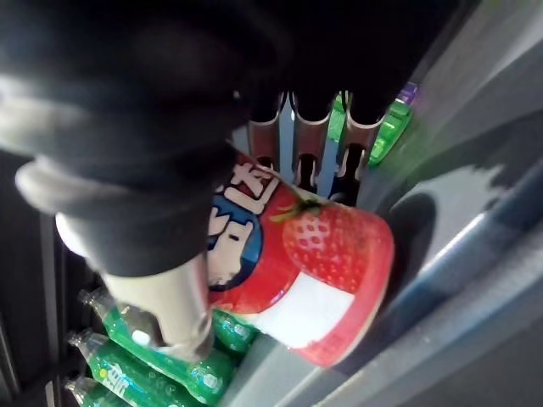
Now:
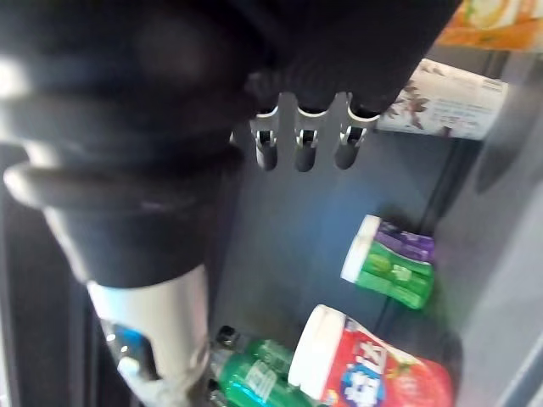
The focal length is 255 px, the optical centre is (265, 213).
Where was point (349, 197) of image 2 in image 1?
hidden
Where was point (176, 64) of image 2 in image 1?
on the gripper
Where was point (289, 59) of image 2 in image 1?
on the gripper
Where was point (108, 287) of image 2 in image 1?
on the gripper
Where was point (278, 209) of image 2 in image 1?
hidden
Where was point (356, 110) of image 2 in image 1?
on the gripper
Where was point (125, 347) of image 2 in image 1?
on the gripper
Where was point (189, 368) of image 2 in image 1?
on the gripper
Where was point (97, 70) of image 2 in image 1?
on the gripper
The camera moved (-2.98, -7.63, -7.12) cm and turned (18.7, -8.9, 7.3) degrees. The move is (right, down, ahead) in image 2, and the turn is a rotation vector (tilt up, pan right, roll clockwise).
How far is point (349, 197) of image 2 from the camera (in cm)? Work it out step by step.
Match in image 1: hidden, so can't triangulate
Depth by eye ≈ 43.7 cm
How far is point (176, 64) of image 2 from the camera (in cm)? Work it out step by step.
Match in image 1: it moves with the camera, so can't triangulate
Depth by eye ≈ 4.3 cm
